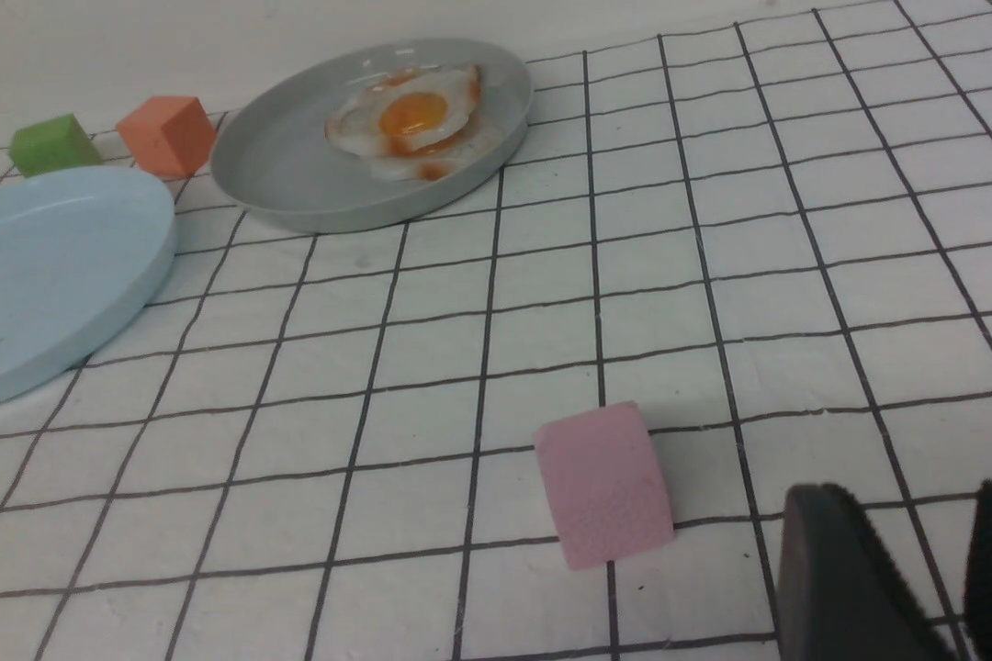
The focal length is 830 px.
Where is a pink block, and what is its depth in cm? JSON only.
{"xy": [592, 446], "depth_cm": 25.4}
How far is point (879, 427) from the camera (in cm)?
28.8
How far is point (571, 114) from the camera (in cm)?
48.4
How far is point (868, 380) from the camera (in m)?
0.304
